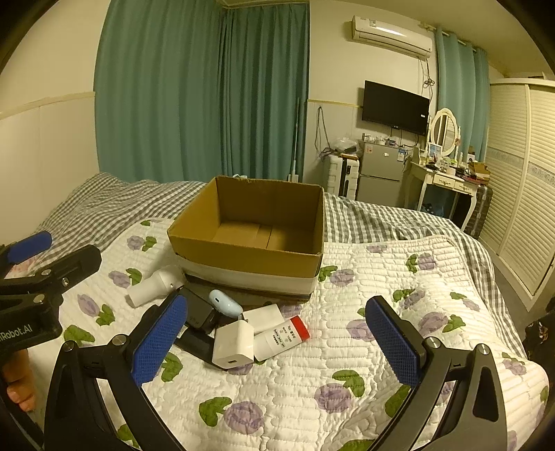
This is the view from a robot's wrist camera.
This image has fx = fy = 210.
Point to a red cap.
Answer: 300,328
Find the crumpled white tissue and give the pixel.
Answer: no crumpled white tissue visible
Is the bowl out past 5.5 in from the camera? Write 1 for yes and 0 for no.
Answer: can't see any bowl
